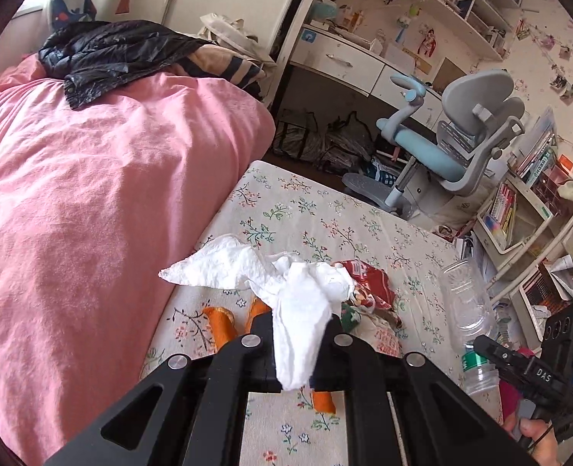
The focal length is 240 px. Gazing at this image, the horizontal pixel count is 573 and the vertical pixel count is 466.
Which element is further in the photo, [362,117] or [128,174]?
[362,117]

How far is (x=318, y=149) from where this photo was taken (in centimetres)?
126.6

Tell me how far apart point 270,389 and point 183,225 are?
192 millimetres

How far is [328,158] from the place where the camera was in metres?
1.28

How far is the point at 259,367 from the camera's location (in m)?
0.07

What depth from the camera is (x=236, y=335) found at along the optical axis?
16.6 cm

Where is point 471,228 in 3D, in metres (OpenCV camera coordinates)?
(0.784, -0.020, 0.784)

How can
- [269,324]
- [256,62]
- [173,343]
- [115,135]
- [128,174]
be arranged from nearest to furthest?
[269,324], [173,343], [128,174], [115,135], [256,62]

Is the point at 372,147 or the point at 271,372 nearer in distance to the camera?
the point at 271,372

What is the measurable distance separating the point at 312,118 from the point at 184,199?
4.276 feet

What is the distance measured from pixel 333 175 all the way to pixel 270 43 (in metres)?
0.82

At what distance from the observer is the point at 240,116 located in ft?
1.35

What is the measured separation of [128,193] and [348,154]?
1.29 m

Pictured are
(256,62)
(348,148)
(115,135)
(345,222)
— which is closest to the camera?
(115,135)

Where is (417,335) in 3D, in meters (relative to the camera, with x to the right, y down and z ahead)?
(0.159, 0.124, 0.237)

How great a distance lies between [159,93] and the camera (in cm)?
33.3

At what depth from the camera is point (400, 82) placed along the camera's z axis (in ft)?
1.88

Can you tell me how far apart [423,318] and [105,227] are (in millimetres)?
363

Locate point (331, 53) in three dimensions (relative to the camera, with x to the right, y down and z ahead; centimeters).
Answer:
(17.9, -73.6, 75.7)

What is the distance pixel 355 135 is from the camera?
4.403ft

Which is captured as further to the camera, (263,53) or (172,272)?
(263,53)

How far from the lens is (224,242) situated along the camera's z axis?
0.13 meters

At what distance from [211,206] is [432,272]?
0.35 metres
